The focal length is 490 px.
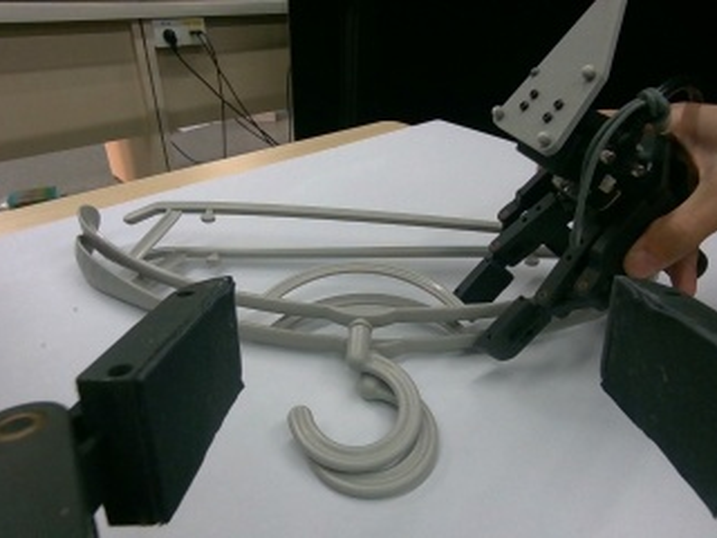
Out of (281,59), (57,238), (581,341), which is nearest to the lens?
(581,341)

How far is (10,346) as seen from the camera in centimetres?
29.1

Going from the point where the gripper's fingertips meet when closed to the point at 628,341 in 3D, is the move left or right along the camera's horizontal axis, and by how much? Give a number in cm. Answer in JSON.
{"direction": "right", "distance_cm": 3.6}

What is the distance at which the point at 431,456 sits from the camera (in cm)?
22.7

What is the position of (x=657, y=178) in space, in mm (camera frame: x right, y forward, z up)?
(139, 218, 42)

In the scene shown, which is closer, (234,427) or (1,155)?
(234,427)

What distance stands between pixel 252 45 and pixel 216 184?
1456 millimetres

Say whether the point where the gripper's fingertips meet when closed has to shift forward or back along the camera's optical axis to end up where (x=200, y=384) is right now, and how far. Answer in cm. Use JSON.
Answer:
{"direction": "back", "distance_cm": 3.1}

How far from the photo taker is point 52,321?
31.0cm

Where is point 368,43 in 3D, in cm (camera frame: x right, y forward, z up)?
(3.2, 143.8, 66.9)

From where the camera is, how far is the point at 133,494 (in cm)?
6.9

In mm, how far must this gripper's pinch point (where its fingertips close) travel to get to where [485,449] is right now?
154

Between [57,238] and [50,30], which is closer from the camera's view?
[57,238]

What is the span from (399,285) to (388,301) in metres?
0.04

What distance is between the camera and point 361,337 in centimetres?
26.6

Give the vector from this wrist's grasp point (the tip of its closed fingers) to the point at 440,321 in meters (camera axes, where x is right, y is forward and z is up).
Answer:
(0.033, 0.170, -0.023)

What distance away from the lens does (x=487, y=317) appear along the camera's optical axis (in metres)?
0.29

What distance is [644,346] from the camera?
0.278ft

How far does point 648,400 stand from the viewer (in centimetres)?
8.4

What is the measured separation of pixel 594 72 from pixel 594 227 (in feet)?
0.24

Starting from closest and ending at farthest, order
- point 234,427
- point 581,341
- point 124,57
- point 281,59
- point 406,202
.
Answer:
point 234,427 → point 581,341 → point 406,202 → point 124,57 → point 281,59

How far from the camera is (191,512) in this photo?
0.21 m

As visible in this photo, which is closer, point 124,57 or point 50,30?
point 50,30

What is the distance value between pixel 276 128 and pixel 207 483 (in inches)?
74.30

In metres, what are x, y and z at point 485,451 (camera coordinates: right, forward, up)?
(0.062, 0.234, -0.089)

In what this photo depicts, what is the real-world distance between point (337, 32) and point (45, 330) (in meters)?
1.39

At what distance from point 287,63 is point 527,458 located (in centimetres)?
188.0
